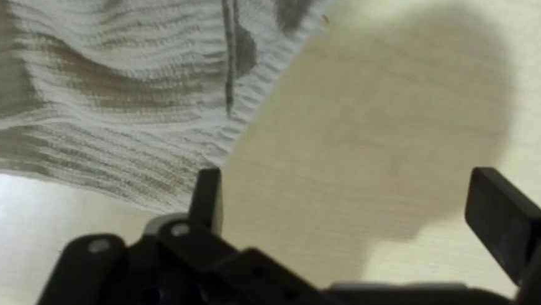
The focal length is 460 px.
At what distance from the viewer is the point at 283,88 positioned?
223 millimetres

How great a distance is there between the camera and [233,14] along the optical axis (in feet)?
0.622

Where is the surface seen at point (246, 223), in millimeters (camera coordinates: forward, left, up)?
(265, 14, -41)

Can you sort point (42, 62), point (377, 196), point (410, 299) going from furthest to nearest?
point (377, 196), point (42, 62), point (410, 299)

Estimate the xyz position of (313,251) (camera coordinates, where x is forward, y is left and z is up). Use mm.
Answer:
(286, -26, -62)

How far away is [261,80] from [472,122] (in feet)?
0.409

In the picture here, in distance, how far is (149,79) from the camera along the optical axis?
7.68 inches

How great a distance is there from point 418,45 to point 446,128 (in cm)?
5.5

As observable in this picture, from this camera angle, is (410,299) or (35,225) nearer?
(410,299)

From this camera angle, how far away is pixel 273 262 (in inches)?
3.78

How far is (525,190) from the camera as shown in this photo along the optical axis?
11.26 inches

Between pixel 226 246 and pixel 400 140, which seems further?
pixel 400 140

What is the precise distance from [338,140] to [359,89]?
0.099ft

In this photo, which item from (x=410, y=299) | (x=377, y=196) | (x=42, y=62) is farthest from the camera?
(x=377, y=196)

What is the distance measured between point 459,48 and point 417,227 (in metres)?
0.117

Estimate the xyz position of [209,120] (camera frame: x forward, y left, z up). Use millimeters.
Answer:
(206, 28, 15)

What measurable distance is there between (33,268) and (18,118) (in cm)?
11.0

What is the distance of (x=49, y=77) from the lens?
185mm

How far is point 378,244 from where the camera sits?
11.51 inches

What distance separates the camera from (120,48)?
0.185m

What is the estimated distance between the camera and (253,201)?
0.846ft

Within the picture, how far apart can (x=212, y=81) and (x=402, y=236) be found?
16.7 centimetres

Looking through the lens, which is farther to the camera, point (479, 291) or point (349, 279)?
point (349, 279)
